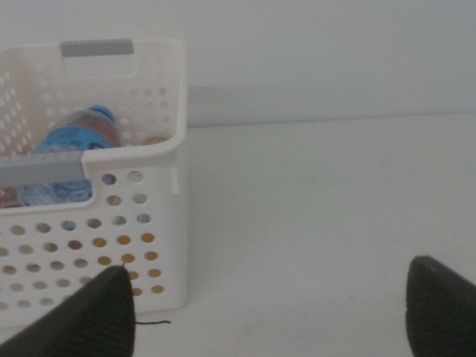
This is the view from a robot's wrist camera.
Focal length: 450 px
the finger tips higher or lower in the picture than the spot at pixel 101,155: Lower
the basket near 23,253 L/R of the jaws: Left
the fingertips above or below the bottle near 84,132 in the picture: Below
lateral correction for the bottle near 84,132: 15 centimetres to the left
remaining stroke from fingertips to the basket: 15 centimetres
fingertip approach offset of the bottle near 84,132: 28 centimetres
